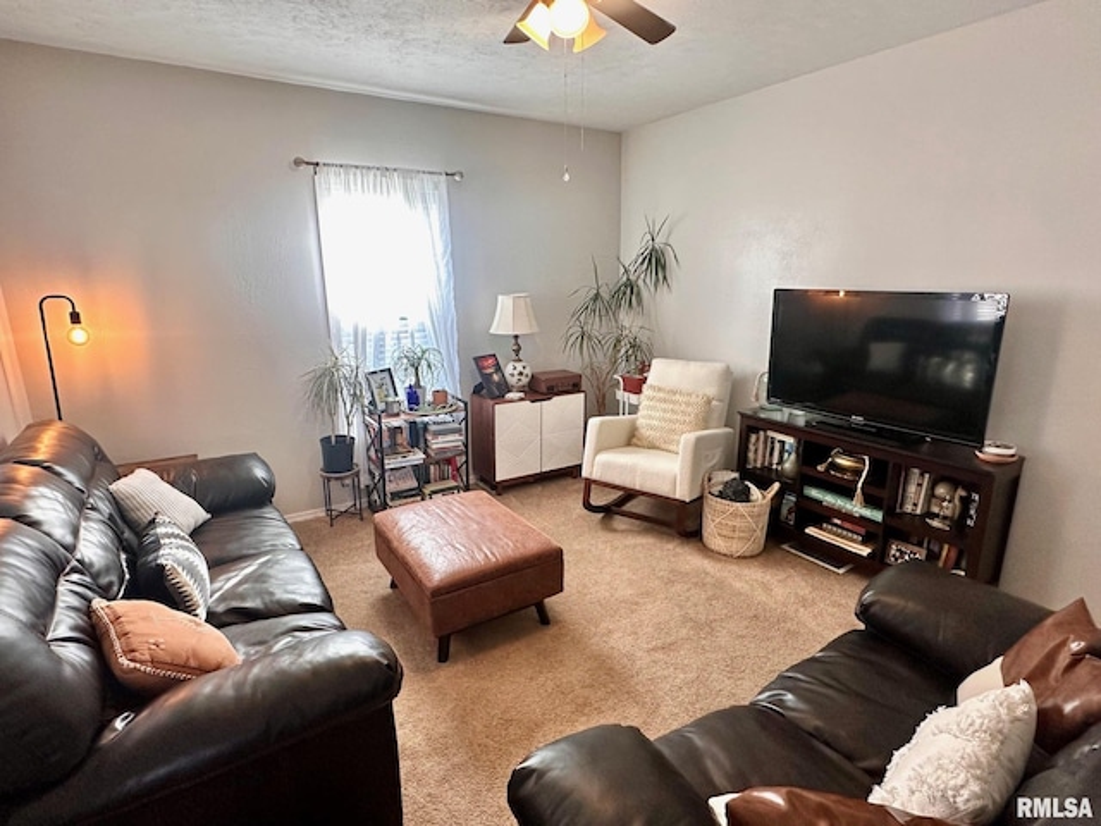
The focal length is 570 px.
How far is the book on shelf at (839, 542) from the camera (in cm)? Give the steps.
Opposite edges: (807, 526), (872, 552)
Physical size: about 36.4 cm
Apparent size = sqrt((872 - 807)^2 + (552 - 526)^2) = 70 px
Distance from the camera = focal length * physical size / apparent size = 570 * 36.4 / 70 = 296.4 cm
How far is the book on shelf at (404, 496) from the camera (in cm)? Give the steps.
Opposite edges: (384, 499), (423, 494)
Physical size: about 25.0 cm
Apparent size = sqrt((423 - 384)^2 + (499 - 494)^2) = 39 px
Distance from the camera = focal length * physical size / apparent size = 570 * 25.0 / 39 = 365.4 cm
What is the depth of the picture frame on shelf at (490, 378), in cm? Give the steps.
Opposite edges: (485, 354), (498, 398)
Physical size: about 32.7 cm
Apparent size = sqrt((498 - 485)^2 + (398 - 354)^2) = 46 px
Distance from the camera = focal length * physical size / apparent size = 570 * 32.7 / 46 = 405.2 cm
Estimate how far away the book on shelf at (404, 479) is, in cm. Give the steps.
Opposite edges: (386, 482), (418, 482)
Physical size: about 21.1 cm
Apparent size = 418 - 386 = 32 px
Distance from the camera = focal length * physical size / apparent size = 570 * 21.1 / 32 = 375.8 cm
